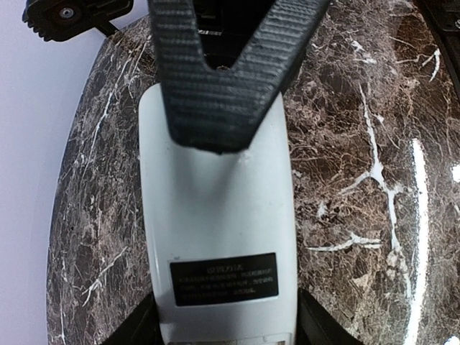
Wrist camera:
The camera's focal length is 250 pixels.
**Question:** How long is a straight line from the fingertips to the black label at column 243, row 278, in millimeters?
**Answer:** 22

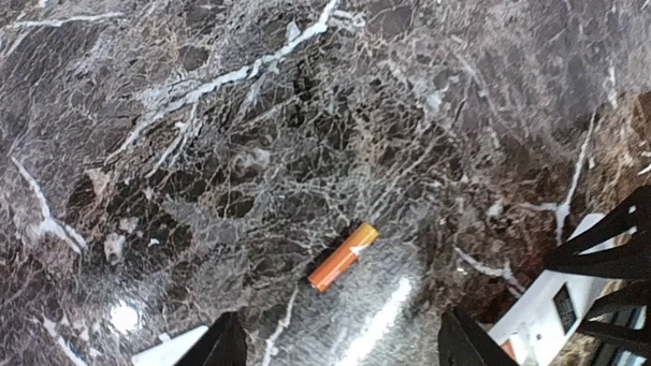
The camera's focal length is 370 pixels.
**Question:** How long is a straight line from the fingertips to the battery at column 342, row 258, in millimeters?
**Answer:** 89

